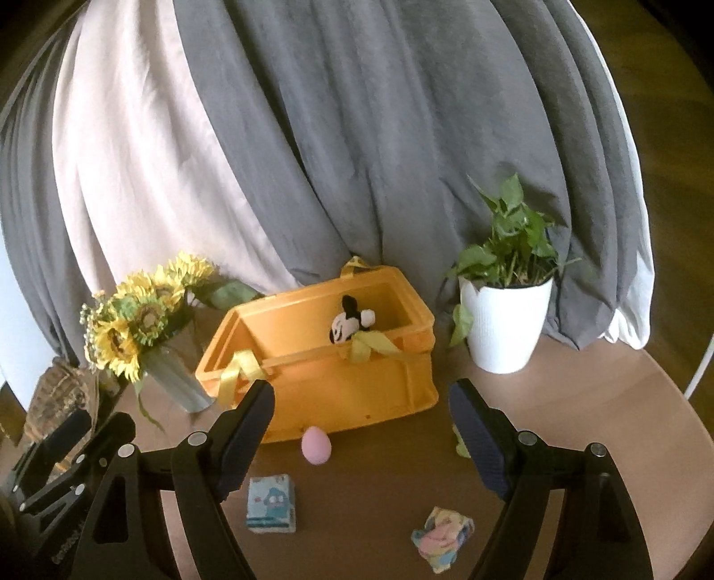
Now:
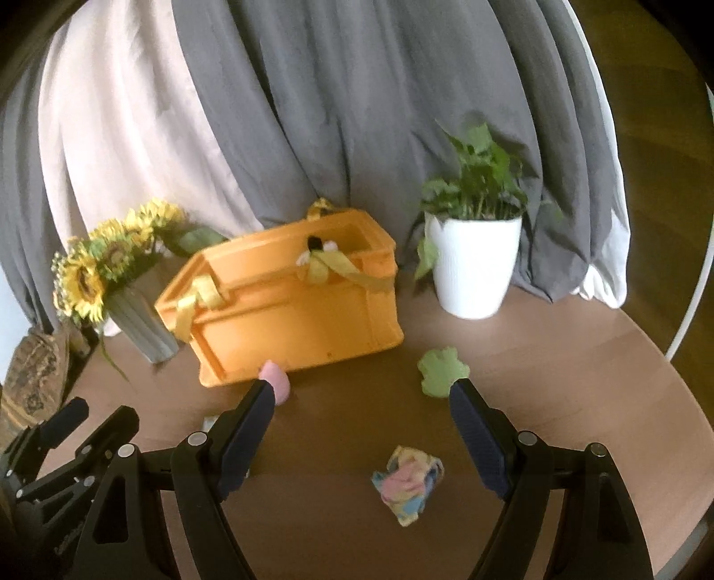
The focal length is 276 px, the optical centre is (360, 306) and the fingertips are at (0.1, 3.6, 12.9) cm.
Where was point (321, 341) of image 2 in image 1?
[360, 407]
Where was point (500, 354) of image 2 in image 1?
[531, 409]
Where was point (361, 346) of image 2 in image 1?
[399, 409]
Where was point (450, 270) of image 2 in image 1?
[484, 329]
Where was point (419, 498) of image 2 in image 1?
[452, 552]
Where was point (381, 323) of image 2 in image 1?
[418, 388]
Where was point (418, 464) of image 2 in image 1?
[453, 525]
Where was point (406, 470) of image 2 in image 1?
[442, 530]
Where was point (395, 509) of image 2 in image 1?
[431, 561]
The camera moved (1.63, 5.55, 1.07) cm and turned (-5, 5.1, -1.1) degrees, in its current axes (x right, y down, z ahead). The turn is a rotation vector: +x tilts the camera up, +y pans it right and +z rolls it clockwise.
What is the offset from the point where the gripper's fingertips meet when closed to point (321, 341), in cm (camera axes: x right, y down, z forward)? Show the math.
In image 1: (360, 407)
Lens distortion: too large to triangulate
Estimated depth ≈ 34.0 cm
Right of the camera = (x - centre x) * depth / focal length = (321 - 360) * 34.0 / 276 = -4.8 cm
Down from the camera = (y - centre y) * depth / focal length = (341 - 306) * 34.0 / 276 = 4.3 cm
From the fingertips = (right, down, depth) - fingertips = (-4.8, 4.3, 34.0) - (0.1, 3.6, 12.9) = (-4.9, 0.7, 21.1) cm
Between the fingers? no
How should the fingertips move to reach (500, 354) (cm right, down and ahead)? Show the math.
In image 1: (531, 409)
Lens distortion: too large to triangulate
Estimated depth ≈ 32.2 cm
Right of the camera ≈ 18.1 cm
Down from the camera ≈ 6.3 cm
From the fingertips = (right, down, depth) - fingertips = (18.1, 6.3, 32.2) - (0.1, 3.6, 12.9) = (18.0, 2.7, 19.3) cm
Between the fingers? no
